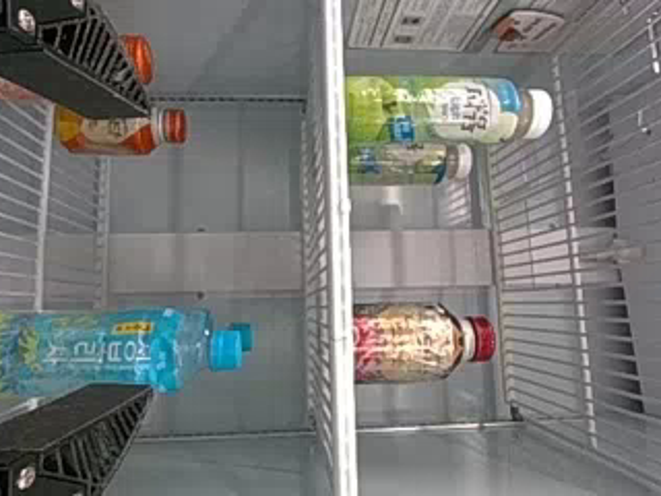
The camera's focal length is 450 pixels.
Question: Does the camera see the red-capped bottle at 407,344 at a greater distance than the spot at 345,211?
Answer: yes

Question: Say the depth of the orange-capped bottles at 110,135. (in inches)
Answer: Measured from the camera, the orange-capped bottles at 110,135 is 18 in away.

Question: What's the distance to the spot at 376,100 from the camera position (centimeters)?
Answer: The distance from the camera to the spot at 376,100 is 34 cm.

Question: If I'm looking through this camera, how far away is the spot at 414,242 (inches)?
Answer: The estimated depth of the spot at 414,242 from the camera is 26 in.

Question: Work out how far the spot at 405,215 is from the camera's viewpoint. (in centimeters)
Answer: In camera coordinates, the spot at 405,215 has a depth of 68 cm.

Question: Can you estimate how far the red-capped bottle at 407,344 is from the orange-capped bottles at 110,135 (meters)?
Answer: The direct distance between the orange-capped bottles at 110,135 and the red-capped bottle at 407,344 works out to 0.37 m.

